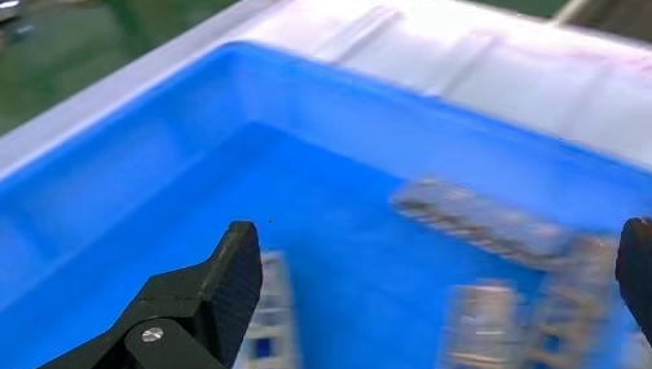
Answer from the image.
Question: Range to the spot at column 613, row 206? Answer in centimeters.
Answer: Its depth is about 31.9 centimeters.

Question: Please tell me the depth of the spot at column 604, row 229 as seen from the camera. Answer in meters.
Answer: It's about 0.332 meters away.

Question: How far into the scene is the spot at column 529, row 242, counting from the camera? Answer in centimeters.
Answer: The spot at column 529, row 242 sits about 35.0 centimeters away.

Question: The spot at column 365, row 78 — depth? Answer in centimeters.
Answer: 40.8 centimeters or so.

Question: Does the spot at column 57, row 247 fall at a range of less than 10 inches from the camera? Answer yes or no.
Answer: No.

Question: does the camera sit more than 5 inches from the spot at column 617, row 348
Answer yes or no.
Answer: Yes.

